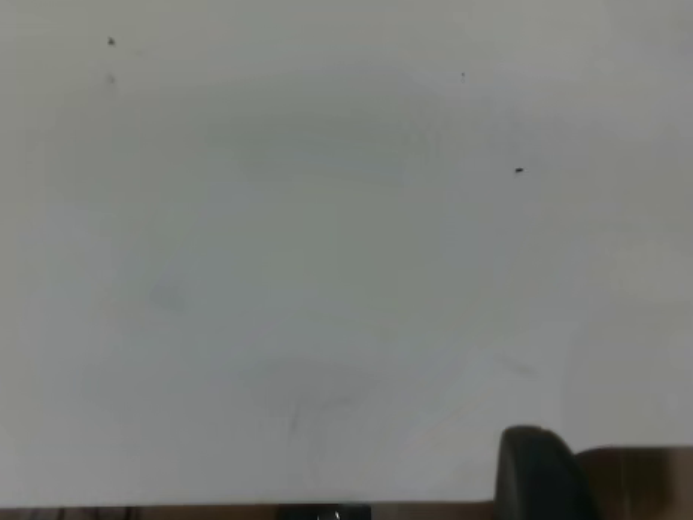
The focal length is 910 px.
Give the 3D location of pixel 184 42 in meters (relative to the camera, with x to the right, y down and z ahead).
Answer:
(-0.082, -0.110, 0.465)

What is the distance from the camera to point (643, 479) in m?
0.44

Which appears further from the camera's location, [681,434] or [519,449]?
[681,434]

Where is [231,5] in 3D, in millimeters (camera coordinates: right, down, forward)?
(-59, -130, 470)

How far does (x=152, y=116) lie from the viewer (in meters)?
0.46

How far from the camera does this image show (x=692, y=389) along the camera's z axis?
43.4 cm

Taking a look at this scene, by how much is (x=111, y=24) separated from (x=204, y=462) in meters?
0.23

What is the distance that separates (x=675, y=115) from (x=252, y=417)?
25.7cm

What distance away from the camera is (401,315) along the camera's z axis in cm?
43.6

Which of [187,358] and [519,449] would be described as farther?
[187,358]

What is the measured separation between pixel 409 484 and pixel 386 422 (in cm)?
3.0

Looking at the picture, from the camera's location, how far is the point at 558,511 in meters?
0.10

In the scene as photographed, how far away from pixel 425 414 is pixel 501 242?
9.2 centimetres

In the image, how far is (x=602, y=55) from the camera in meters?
0.47

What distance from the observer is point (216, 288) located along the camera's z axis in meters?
0.44

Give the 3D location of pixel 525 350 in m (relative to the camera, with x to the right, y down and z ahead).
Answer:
(0.084, 0.043, 0.435)

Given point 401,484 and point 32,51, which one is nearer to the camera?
point 401,484

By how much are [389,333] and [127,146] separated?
159mm

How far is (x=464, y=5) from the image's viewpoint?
18.72 inches

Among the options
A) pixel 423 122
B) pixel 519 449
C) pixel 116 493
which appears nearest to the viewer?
pixel 519 449

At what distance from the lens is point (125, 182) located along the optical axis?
446 millimetres

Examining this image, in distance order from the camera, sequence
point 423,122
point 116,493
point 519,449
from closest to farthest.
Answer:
point 519,449
point 116,493
point 423,122
